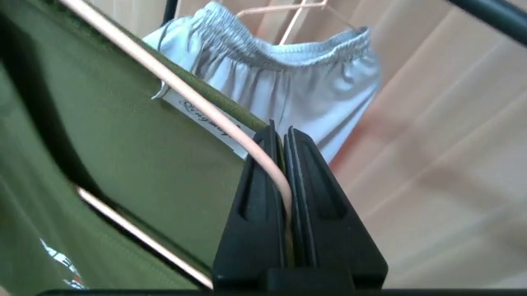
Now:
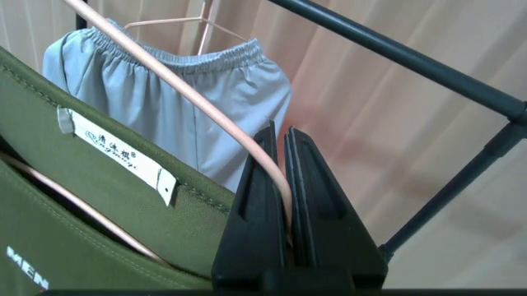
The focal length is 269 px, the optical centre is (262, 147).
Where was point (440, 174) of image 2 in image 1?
out of view
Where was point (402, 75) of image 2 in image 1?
out of view
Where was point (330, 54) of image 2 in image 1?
[450, 60]
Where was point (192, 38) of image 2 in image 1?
[278, 18]
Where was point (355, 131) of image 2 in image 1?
[454, 155]
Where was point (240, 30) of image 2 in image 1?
[339, 15]
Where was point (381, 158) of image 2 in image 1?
[480, 193]
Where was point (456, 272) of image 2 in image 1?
out of view
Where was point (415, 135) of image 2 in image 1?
out of view
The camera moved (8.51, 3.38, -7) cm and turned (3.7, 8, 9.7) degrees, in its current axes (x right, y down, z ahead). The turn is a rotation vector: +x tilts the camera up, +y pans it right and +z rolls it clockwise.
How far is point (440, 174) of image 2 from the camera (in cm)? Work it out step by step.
In image 1: out of view, so can't triangulate
Depth: about 65.6 cm
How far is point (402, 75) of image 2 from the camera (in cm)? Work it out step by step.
In image 1: out of view, so can't triangulate
Depth: about 55.8 cm
